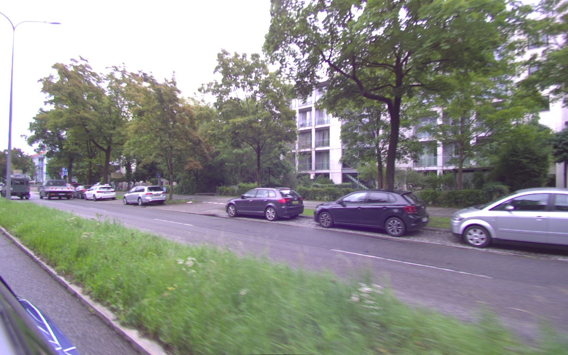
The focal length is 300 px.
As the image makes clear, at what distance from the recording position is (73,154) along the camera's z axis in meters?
42.4

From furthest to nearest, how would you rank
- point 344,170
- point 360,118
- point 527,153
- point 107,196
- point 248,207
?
point 344,170, point 107,196, point 360,118, point 527,153, point 248,207

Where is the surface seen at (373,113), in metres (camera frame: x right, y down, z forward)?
(6.56, -4.29, 20.53)

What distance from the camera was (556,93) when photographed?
1139cm

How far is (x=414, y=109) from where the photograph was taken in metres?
17.5

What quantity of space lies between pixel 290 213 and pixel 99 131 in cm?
3000

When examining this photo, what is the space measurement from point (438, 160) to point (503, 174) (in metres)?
12.6

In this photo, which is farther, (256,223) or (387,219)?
(256,223)

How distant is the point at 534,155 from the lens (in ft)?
52.5

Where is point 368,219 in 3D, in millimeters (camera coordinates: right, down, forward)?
(2947, 1393, 9767)

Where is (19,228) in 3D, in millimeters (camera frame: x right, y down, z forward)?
(-6635, 1282, 7533)

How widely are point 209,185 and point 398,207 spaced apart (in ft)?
101

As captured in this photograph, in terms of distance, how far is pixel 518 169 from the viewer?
1648 centimetres

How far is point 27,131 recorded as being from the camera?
42.6 m

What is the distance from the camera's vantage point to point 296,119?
1862cm

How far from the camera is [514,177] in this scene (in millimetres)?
17537

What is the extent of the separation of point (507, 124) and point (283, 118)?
1153 centimetres

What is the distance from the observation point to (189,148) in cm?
2891

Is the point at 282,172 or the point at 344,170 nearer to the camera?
the point at 282,172

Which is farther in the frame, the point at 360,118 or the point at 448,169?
the point at 448,169

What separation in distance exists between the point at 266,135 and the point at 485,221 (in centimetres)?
1051

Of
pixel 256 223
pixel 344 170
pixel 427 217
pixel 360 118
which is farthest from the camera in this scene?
pixel 344 170

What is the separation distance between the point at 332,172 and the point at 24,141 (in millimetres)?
42361
